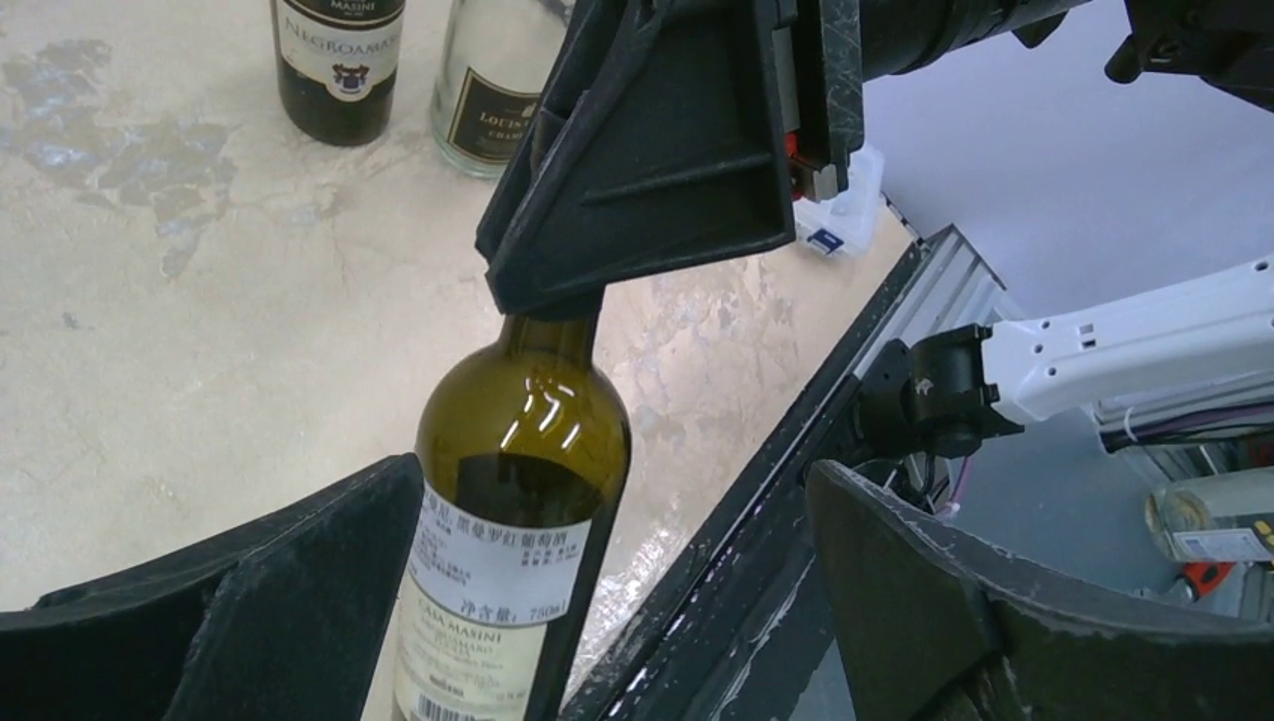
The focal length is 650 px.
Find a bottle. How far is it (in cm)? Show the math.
Position in the image: (338, 36)
Endpoints: (277, 72), (395, 72)
Apparent span = 395 − 277 = 118 px
Physical span ≈ 7.4 cm
Distance from the camera = focal length × physical span / apparent span = 650 × 7.4 / 118 = 40.8 cm
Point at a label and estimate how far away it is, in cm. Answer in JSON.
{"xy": [493, 108], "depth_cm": 43.0}
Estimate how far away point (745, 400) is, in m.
0.551
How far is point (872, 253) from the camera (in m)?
0.680
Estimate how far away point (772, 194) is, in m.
0.166
